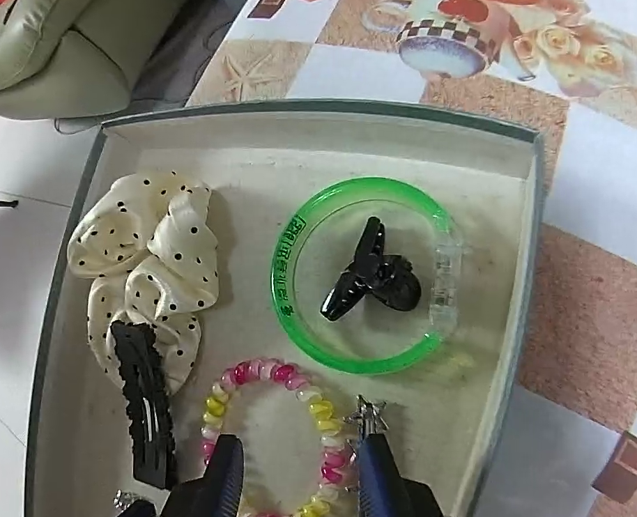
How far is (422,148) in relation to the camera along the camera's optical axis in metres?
0.17

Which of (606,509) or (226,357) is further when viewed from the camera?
(226,357)

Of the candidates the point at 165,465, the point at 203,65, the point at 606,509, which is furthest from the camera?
the point at 203,65

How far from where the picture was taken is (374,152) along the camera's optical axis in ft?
0.60

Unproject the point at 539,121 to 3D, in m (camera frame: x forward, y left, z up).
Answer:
(0.166, -0.097, 0.065)

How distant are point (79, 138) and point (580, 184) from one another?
1391 mm

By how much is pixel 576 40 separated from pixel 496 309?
0.484 ft

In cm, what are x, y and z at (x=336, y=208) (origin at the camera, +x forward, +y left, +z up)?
(17.5, -0.7, 2.0)

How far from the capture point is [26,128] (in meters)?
1.37

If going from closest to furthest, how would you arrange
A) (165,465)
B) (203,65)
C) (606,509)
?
(606,509) < (165,465) < (203,65)

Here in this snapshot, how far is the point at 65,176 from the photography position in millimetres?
1167

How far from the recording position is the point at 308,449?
0.522ft

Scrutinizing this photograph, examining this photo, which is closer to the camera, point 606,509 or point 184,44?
point 606,509

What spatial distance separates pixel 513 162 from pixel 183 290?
138mm

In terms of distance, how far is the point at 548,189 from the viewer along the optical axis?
159 mm

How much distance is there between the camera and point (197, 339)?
7.16 inches

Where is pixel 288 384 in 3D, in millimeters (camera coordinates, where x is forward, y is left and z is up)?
(163, 12, -49)

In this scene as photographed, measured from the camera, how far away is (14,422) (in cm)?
104.1

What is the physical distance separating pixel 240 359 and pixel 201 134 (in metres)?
0.11

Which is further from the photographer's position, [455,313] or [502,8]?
[502,8]

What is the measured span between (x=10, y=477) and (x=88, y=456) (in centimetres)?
134.3

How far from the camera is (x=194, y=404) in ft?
0.59

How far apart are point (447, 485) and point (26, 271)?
1.41 metres
